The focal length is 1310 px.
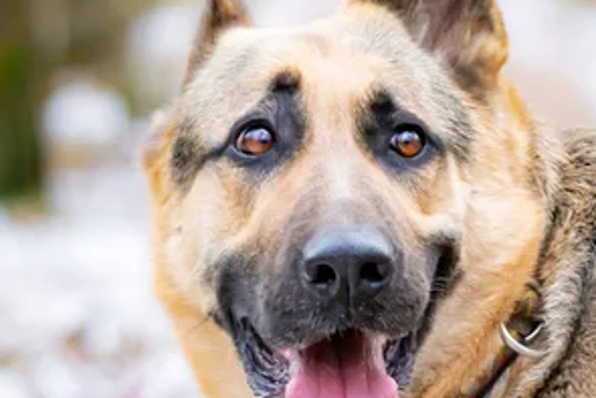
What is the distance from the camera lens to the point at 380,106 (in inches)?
135

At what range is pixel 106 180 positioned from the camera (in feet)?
39.2

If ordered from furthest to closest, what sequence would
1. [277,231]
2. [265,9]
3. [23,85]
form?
[265,9], [23,85], [277,231]

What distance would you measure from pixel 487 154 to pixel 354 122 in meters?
0.36

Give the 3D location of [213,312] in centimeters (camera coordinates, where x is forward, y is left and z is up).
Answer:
(342, 22, -29)

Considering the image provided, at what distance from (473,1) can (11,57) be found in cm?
727

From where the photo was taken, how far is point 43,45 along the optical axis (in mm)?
10636

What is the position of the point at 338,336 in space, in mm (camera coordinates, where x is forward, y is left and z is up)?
(3147, -97, -330)

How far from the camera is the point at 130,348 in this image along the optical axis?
7282 mm

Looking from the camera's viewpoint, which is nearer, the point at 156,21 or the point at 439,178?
the point at 439,178

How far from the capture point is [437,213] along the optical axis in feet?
10.9

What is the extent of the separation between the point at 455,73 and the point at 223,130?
0.66m

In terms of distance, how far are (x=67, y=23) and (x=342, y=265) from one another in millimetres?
8830

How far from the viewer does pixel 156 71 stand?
548 inches

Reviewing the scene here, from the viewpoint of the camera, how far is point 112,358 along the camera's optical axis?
7.18 metres

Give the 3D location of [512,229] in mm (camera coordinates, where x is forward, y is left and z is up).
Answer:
(3301, -541, -77)

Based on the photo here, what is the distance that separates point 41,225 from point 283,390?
23.4ft

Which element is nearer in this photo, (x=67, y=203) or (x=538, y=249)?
(x=538, y=249)

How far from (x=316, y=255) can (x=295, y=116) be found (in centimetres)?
57

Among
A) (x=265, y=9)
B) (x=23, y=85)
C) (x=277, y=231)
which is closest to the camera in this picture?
(x=277, y=231)

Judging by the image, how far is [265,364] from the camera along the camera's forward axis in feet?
10.7

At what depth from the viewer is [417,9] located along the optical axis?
3658mm
